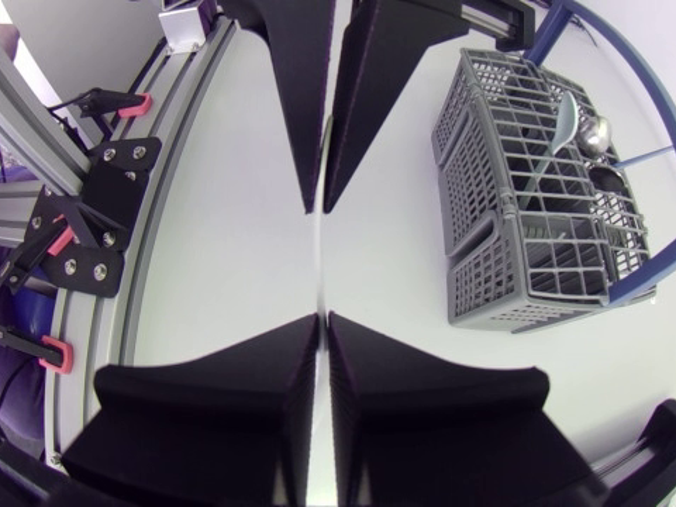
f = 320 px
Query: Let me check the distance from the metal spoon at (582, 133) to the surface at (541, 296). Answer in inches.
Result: Just about 5.7 inches.
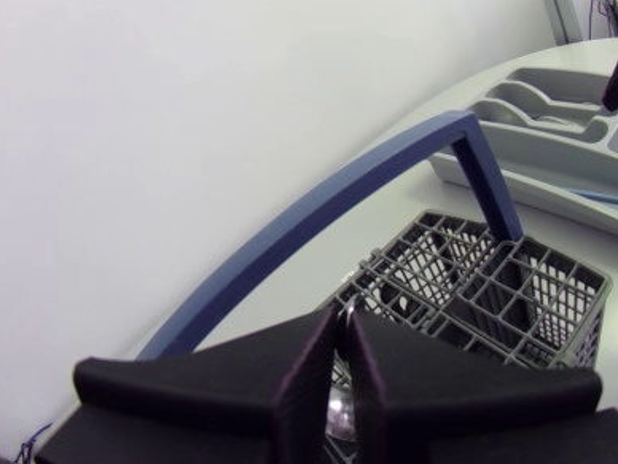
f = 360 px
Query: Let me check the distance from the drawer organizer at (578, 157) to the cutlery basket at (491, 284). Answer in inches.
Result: Just about 10.2 inches.
